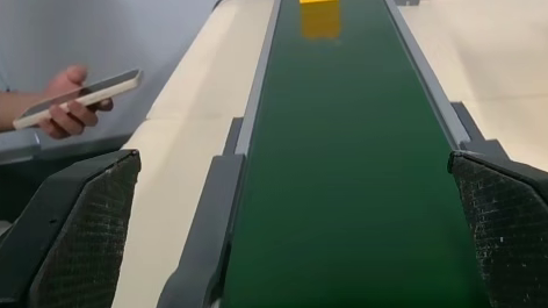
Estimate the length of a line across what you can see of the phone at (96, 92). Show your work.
Real size ≈ 18.5 cm
Endpoints: (14, 121), (141, 77)
Apparent size = √((141 - 14)² + (121 - 77)²) = 134 px
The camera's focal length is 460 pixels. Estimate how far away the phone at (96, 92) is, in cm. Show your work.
Depth = focal length × real size / apparent size = 460 × 18.5 / 134 = 63.5 cm
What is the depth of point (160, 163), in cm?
32.8
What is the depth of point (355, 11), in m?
0.33
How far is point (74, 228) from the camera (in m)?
0.07
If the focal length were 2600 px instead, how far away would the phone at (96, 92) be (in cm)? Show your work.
Depth = focal length × real size / apparent size = 2600 × 18.5 / 134 = 359.0 cm
